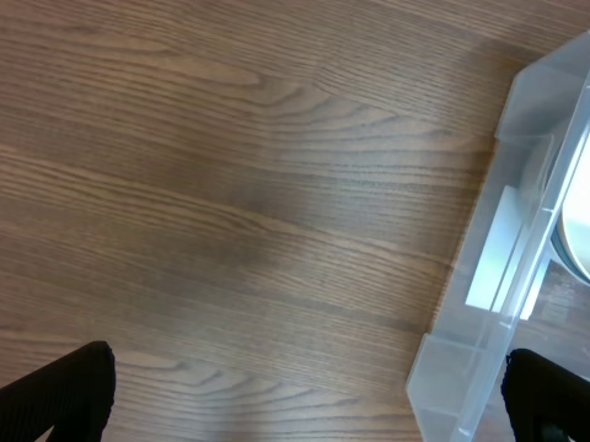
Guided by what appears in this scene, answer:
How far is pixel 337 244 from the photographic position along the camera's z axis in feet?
1.261

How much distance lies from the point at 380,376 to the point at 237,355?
5.77 inches

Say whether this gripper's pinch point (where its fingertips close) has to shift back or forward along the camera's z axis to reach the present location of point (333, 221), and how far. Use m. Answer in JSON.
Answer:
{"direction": "forward", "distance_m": 0.286}

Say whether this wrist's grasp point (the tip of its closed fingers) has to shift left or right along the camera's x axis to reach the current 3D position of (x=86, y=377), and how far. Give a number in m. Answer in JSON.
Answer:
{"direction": "left", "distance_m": 0.047}

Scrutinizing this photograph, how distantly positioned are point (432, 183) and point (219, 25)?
243 mm

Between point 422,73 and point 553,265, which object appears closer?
point 422,73

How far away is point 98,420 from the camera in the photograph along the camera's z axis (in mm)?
90

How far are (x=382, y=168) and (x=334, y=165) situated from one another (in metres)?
0.046

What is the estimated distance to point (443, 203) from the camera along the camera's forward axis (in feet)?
1.251

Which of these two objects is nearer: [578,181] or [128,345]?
[578,181]

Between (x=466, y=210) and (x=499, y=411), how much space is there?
22.2 centimetres

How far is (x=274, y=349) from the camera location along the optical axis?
0.397 metres

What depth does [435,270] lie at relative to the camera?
0.390m

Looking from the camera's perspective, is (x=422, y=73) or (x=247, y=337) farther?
(x=247, y=337)

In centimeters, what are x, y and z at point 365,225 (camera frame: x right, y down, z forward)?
(6.8, 0.4, 38.2)

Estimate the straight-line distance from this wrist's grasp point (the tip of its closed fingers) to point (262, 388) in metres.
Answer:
0.338

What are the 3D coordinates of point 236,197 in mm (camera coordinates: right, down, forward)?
(-54, -22, 376)

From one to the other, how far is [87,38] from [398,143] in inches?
11.51

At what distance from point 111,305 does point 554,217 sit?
37.9 cm

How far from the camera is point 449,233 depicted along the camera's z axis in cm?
38.5

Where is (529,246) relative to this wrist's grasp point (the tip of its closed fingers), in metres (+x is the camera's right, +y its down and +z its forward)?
(0.151, -0.018, 0.159)

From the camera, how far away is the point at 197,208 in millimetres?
377

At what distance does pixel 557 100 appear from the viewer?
302mm

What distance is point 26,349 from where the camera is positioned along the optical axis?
0.393 m

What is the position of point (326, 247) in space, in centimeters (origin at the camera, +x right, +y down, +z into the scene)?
(3.1, 2.5, 38.5)
